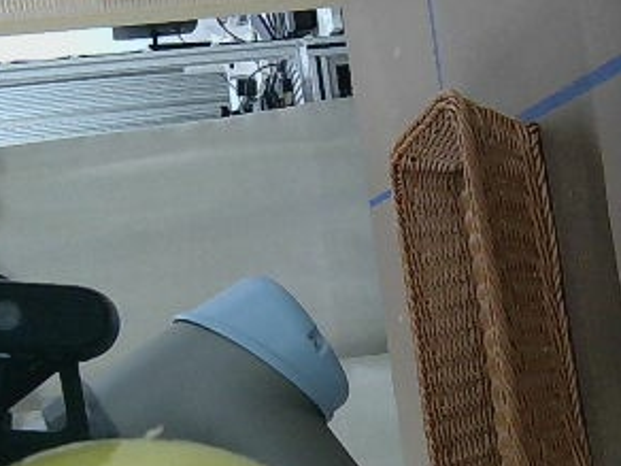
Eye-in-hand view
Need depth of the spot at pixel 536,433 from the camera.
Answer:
67.4cm
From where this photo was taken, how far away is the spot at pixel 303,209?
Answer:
188.3cm
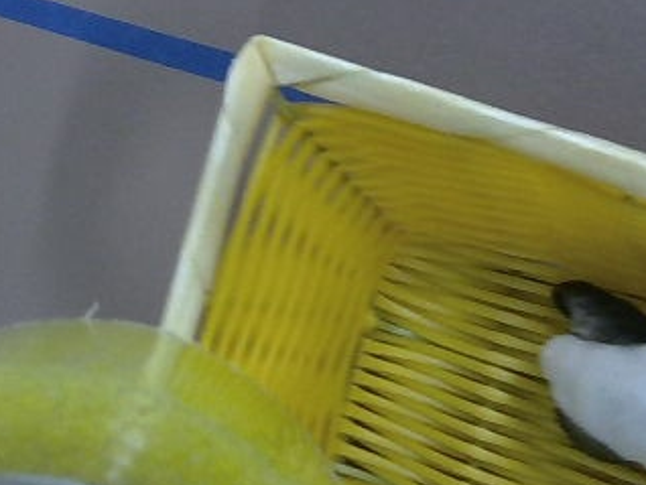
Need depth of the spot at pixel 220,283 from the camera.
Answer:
23.3cm
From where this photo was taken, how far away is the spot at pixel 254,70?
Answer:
22.9cm
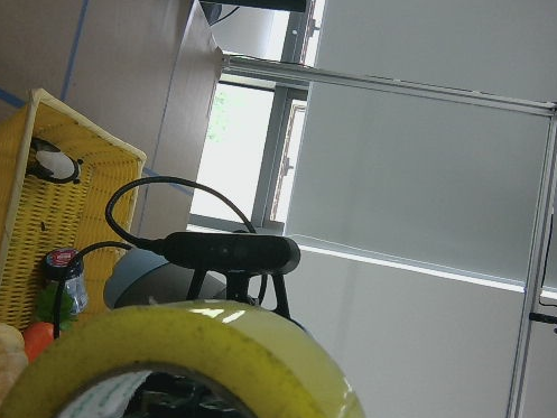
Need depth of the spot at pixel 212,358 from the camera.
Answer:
14.3cm
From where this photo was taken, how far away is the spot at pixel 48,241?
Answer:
65.3cm
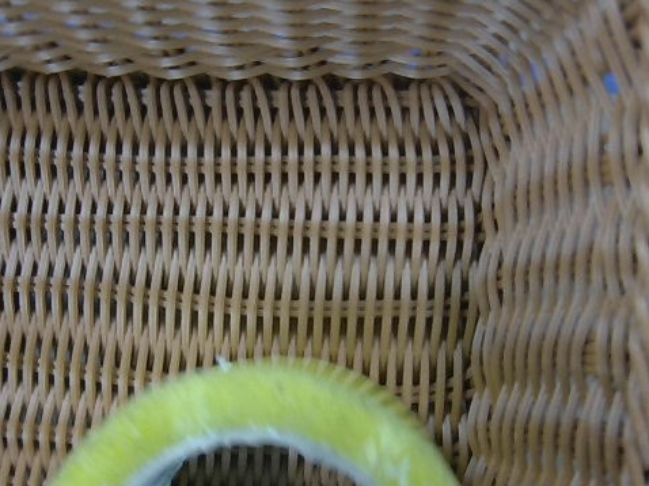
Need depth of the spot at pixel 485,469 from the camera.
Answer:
18.3cm
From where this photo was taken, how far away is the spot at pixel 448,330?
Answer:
19.4cm
